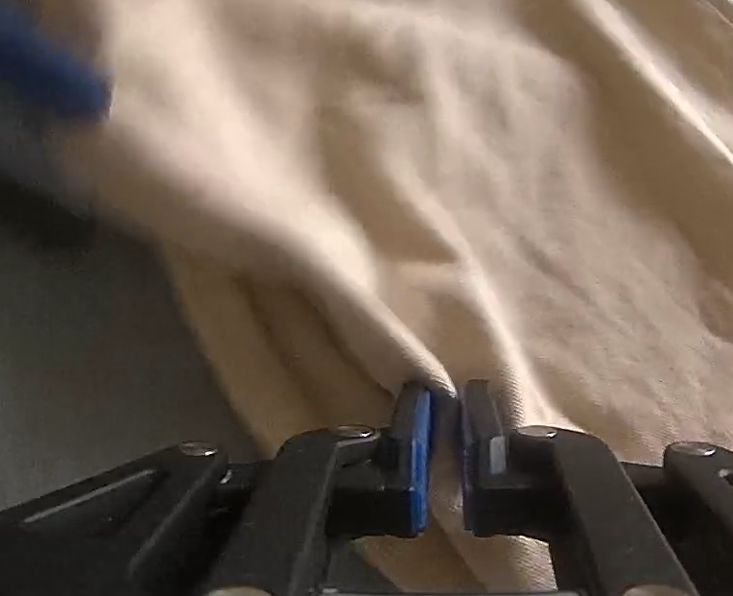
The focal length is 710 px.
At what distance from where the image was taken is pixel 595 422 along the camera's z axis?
0.565 ft

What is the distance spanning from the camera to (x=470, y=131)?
21.0cm

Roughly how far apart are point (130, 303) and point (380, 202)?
0.245 ft

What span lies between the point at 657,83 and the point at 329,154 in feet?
0.36

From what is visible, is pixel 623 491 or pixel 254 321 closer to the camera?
pixel 623 491

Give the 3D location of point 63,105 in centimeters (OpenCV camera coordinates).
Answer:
(-7.2, -4.3, 15.6)

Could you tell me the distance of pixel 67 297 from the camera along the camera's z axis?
19.2cm

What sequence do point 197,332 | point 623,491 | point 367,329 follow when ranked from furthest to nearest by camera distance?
point 197,332 > point 367,329 > point 623,491

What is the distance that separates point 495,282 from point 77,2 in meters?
0.15

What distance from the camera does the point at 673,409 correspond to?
0.18m

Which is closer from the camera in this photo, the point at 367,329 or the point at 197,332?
the point at 367,329

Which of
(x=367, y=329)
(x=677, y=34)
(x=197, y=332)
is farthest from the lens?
(x=677, y=34)

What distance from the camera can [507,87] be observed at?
0.22 meters

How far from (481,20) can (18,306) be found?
176 millimetres

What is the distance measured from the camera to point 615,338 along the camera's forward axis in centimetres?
18.6

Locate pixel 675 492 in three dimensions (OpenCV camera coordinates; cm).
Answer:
(3.8, 2.5, 8.3)

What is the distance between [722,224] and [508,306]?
7.2cm

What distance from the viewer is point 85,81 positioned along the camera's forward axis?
15.6 cm

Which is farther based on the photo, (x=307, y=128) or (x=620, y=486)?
(x=307, y=128)

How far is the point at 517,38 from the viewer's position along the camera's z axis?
0.23 m

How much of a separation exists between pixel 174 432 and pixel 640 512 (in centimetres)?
13.0

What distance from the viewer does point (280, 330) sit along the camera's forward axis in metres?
0.18

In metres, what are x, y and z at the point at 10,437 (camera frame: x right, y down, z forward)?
(-0.094, 0.038, 0.172)
